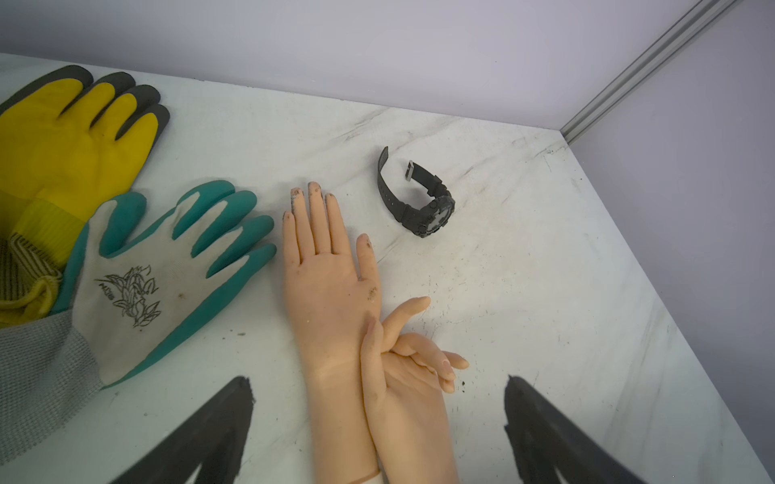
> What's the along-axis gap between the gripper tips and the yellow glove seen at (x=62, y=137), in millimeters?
173 millimeters
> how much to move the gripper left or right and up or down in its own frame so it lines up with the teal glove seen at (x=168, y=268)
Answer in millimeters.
left by 167 millimeters / down by 28 millimeters
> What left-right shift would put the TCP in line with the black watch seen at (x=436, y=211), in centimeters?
right by 6.0 centimeters
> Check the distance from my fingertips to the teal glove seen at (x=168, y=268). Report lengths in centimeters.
20.6 centimeters
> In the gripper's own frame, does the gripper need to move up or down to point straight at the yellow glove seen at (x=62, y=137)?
up
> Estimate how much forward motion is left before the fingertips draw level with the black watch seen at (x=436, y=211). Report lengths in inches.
8.5 inches
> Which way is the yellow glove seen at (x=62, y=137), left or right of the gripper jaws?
left
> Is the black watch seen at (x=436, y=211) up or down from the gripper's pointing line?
down
